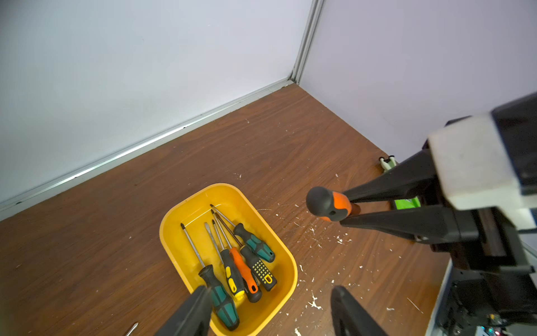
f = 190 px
the orange-and-black screwdriver located at (329, 204) - width (cm)	2
